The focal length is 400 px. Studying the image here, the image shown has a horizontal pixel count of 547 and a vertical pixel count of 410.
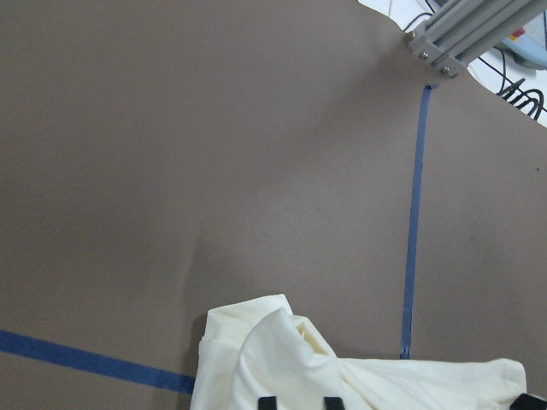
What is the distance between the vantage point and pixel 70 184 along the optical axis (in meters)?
0.246

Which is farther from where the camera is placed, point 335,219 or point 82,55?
point 335,219

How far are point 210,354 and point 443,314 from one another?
21.5 centimetres

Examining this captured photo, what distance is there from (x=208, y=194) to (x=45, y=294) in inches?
4.62

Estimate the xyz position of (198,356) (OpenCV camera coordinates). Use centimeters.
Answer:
(-4.7, 9.3, 24.7)

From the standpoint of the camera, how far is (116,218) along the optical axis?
252 millimetres

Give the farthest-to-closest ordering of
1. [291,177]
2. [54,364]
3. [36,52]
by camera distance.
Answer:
[291,177]
[36,52]
[54,364]

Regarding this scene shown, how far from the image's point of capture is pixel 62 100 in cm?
26.0

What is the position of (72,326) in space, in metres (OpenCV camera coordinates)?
(-0.113, 0.067, 0.223)

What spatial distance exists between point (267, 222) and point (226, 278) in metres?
0.053

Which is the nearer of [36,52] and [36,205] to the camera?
[36,205]

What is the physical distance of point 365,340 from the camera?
0.304m

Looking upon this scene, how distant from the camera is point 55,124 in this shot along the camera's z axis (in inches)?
9.98

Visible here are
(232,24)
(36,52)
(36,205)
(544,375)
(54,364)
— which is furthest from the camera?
(544,375)

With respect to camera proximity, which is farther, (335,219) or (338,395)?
(335,219)

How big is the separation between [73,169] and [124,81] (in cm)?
7.6

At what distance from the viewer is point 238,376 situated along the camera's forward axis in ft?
0.708

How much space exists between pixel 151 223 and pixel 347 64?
252mm

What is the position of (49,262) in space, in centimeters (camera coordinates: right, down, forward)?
(-12.9, 3.2, 22.8)

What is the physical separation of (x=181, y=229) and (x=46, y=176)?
0.286 feet

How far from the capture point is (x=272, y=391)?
0.705 ft

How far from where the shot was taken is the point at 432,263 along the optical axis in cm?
36.2

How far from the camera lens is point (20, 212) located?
229 mm
